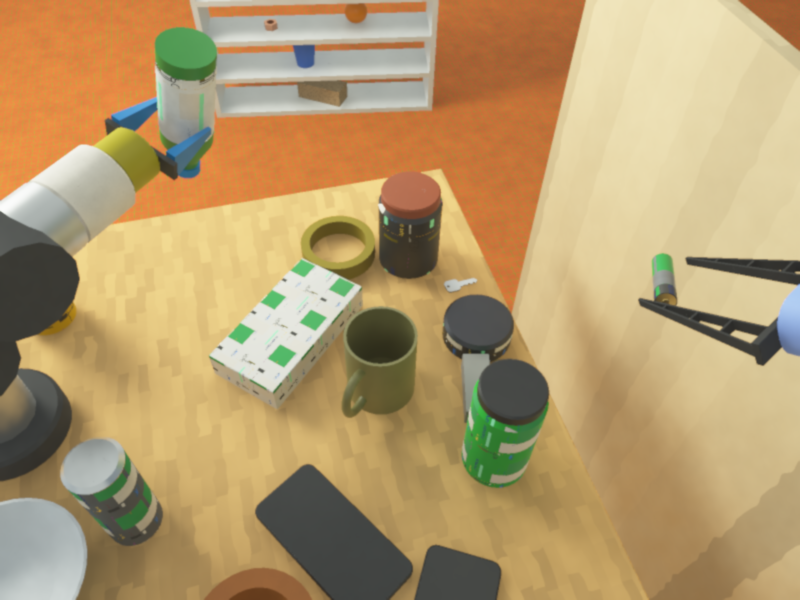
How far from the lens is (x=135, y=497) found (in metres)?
0.600

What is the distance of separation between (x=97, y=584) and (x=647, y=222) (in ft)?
2.424

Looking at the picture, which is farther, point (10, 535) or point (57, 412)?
point (57, 412)

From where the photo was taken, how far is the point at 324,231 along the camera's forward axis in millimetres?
918

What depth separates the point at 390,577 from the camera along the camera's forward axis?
631 mm

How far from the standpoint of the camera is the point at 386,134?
7.344 ft

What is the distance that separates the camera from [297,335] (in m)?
0.771

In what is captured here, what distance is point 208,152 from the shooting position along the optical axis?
216.4 centimetres

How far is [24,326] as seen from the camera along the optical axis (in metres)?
0.561

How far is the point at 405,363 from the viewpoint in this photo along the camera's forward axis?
2.257ft

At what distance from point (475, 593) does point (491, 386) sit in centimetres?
19.8

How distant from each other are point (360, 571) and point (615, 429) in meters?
0.561

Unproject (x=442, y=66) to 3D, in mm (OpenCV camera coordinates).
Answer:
(161, -884, 2507)

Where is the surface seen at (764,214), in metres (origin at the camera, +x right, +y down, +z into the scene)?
(0.355, -0.083, 0.646)

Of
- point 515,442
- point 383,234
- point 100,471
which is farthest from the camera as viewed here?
point 383,234

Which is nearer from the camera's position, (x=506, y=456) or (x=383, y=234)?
(x=506, y=456)

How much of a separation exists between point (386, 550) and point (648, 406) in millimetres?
471
